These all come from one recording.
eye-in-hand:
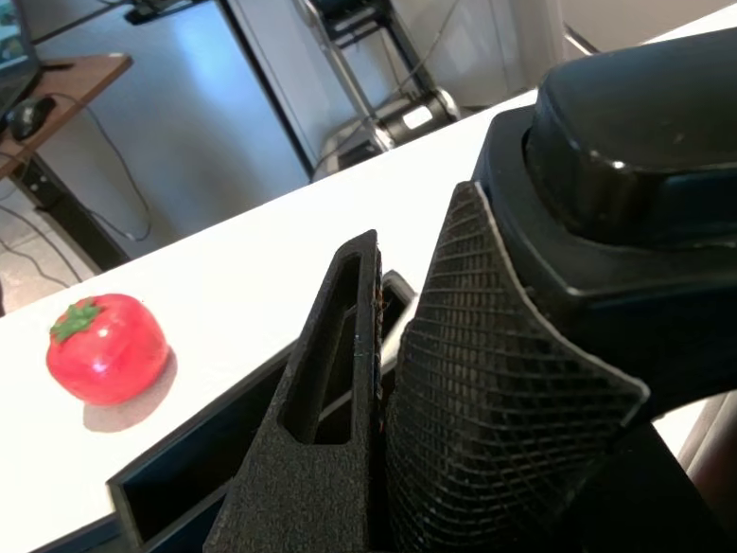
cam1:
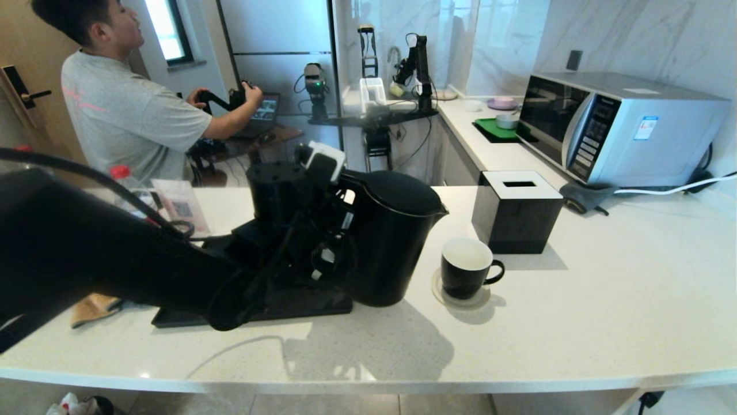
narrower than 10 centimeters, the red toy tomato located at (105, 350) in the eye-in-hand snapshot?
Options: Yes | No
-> Yes
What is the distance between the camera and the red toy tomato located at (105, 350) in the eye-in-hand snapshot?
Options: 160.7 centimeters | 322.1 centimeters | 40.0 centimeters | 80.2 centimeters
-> 40.0 centimeters
